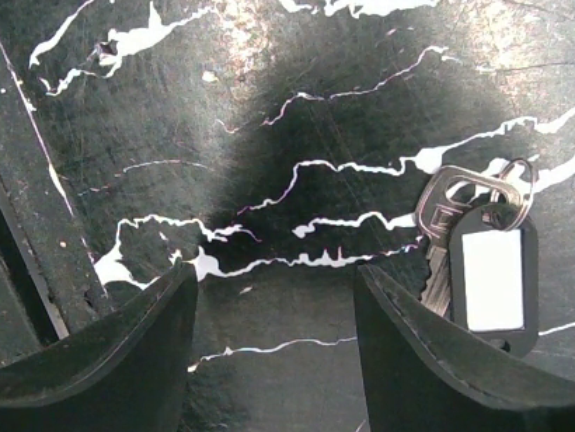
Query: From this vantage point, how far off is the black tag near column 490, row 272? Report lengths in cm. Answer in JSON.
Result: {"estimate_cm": 14.3}
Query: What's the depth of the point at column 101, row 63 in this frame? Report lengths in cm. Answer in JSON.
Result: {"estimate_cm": 14.3}
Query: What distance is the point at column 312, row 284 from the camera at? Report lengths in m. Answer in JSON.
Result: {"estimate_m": 0.156}
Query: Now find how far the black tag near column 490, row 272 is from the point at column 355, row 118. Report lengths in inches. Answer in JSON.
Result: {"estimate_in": 2.1}
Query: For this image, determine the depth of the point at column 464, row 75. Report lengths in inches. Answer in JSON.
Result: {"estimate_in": 5.1}
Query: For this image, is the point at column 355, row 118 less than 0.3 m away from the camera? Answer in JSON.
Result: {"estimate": true}
